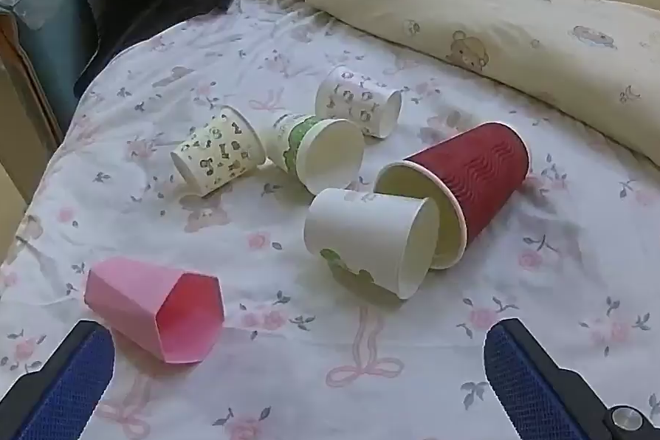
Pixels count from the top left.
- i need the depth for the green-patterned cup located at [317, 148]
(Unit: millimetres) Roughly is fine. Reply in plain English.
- Somewhere near 385 mm.
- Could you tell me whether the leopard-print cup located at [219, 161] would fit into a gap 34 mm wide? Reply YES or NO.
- NO
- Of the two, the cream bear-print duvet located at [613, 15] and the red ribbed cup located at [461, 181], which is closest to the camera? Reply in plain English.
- Going with the red ribbed cup.
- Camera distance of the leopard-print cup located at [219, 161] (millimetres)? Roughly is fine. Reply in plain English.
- 414 mm from the camera.
